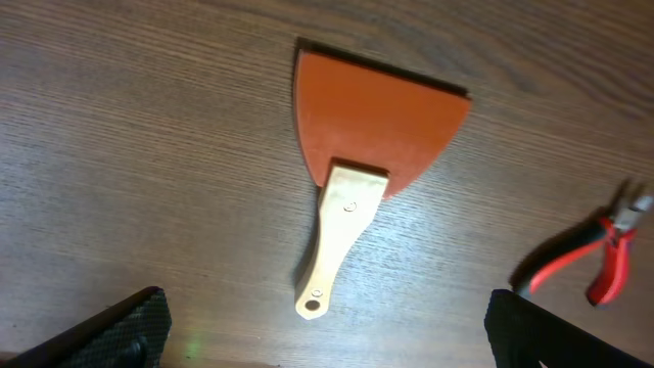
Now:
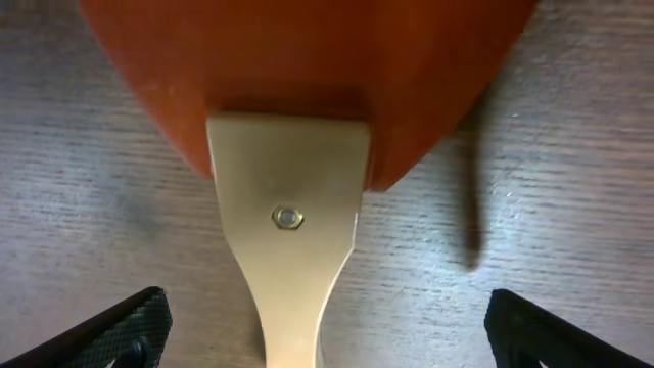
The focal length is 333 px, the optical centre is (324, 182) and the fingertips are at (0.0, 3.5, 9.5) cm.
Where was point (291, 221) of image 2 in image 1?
[350, 207]
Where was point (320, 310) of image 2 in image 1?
[345, 253]
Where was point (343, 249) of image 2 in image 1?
[365, 222]
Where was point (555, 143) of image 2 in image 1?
[447, 190]
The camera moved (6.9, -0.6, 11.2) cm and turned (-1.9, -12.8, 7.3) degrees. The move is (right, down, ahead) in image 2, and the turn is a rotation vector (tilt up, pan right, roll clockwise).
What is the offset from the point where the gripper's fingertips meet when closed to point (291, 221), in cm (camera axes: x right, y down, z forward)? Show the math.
Match in image 1: (350, 207)
Lens distortion: small
With the camera's turn undone = (350, 207) rotated by (1.9, 12.8, -7.3) degrees = (430, 188)
Disparity in x = 430 - 291 = 139 px
Pixels from centre = 430 - 324 = 106 px
Depth = (focal length * move right - pixels from centre * move ahead) / disparity = (333 * 6.9 - 106 * 11.2) / 139 = (2297.7 - 1187.2) / 139 = 1110.5 / 139 = 8.0 cm
Right of the camera = (x - centre x) * depth / focal length = (291 - 324) * 8.0 / 333 = -0.8 cm
Down from the camera = (y - centre y) * depth / focal length = (221 - 182) * 8.0 / 333 = 0.9 cm
Offset = (right, down, depth) - fingertips = (-0.8, 0.9, 8.0) - (0.0, 3.5, 9.5) = (-0.8, -2.6, -1.5) cm
Would the fingertips close on that exact spot? no
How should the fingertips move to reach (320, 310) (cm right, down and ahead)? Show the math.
Match in image 1: (345, 253)
Lens distortion: small
With the camera's turn undone = (345, 253) rotated by (1.9, 12.8, -7.3) degrees = (430, 236)
Disparity in x = 430 - 320 = 110 px
Pixels from centre = 430 - 324 = 106 px
Depth = (focal length * move right - pixels from centre * move ahead) / disparity = (333 * 6.9 - 106 * 11.2) / 110 = (2297.7 - 1187.2) / 110 = 1110.5 / 110 = 10.1 cm
Right of the camera = (x - centre x) * depth / focal length = (320 - 324) * 10.1 / 333 = -0.1 cm
Down from the camera = (y - centre y) * depth / focal length = (310 - 182) * 10.1 / 333 = 3.9 cm
Offset = (right, down, depth) - fingertips = (-0.1, 3.9, 10.1) - (0.0, 3.5, 9.5) = (-0.1, 0.4, 0.6) cm
Would the fingertips close on that exact spot? yes
